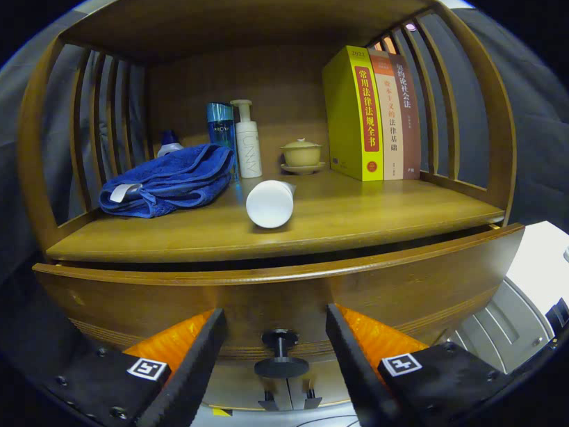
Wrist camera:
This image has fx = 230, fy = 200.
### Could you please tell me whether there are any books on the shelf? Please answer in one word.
Yes

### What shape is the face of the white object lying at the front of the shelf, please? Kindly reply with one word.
Round

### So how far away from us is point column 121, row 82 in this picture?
29.2 cm

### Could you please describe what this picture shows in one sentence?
A robot's gripper is in front of a wooden cabinet with a drawer, and on its shelf are a blue towel, bottles, a white cylindrical object, a small lidded pot and some thick books.

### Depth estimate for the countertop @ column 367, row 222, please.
18.6 cm

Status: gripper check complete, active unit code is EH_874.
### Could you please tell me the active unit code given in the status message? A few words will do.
It is EH_874.

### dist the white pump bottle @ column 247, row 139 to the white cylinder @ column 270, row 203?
30.3 cm

